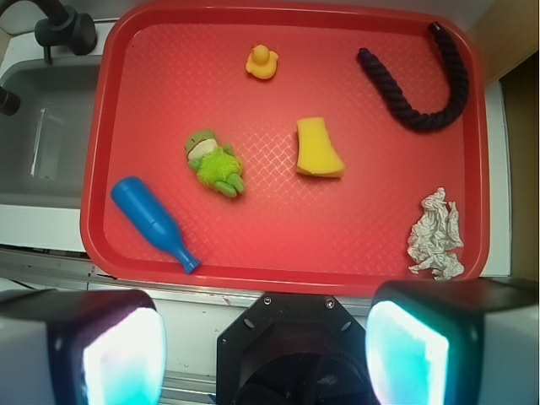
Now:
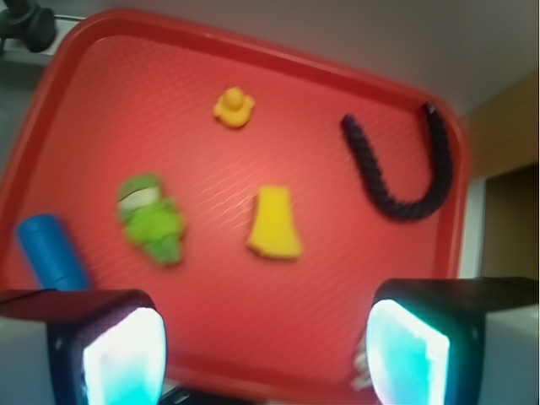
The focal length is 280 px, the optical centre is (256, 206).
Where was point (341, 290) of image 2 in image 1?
[385, 199]
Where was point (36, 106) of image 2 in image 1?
[101, 96]
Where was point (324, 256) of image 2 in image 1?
[364, 172]
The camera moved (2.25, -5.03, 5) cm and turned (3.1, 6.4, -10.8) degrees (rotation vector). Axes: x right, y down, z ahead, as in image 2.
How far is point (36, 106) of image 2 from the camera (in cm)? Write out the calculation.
Match in image 1: (101, 96)
Lens distortion: too large to triangulate
Depth ≈ 25.0 cm
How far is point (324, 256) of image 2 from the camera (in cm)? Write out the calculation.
Match in image 1: (364, 172)
Lens distortion: small
Corrected for the turn = (364, 172) rotated by (-3.1, -6.4, 10.8) degrees = (332, 205)
Parallax in y = 205 − 256 = -51 px
Pixels from centre = 205 − 206 = -1 px
Depth = (focal length × move down − pixels from centre × move ahead) / parallax = (280 × (-5.03) − (-1) × 5) / (-51) = (-1408.4 − (-5)) / (-51) = -1403.4 / (-51) = 27.5 cm
